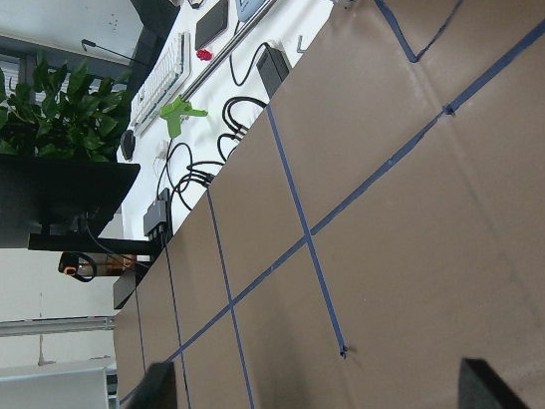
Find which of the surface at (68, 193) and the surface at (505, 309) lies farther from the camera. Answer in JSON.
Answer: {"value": "surface at (68, 193)"}
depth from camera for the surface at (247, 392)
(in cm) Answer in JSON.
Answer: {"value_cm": 72.4}
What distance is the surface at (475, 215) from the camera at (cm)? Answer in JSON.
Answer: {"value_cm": 41.5}
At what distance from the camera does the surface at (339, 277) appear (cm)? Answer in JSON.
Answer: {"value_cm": 56.3}
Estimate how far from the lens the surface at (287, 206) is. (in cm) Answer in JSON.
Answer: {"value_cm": 66.6}
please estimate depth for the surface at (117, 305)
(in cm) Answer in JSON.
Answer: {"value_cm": 136.6}
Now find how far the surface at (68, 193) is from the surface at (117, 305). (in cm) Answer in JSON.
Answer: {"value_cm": 44.5}
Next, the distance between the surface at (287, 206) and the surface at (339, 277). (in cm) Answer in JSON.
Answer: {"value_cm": 14.7}
